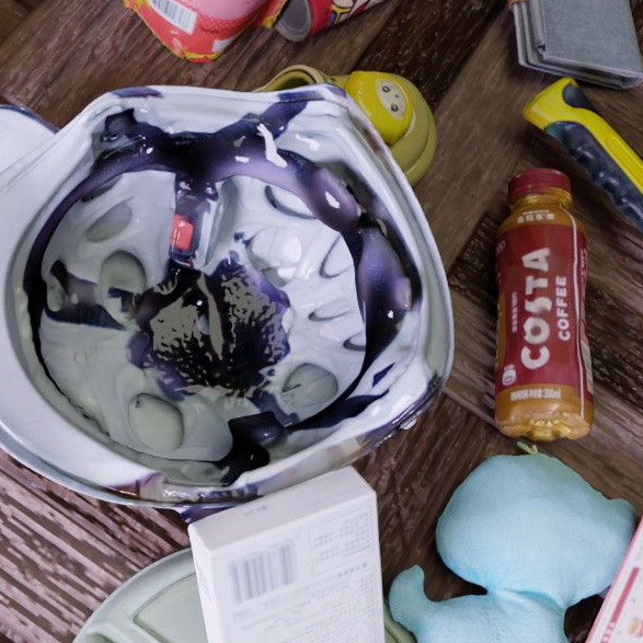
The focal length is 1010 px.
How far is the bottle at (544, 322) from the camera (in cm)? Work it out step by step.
Edge pixels: (544, 168), (544, 442)
True size: about 17.5 cm
Size in pixels = 442 - 168 = 274 px
Depth = focal length * true size / size in pixels = 1010 * 17.5 / 274 = 64.5 cm
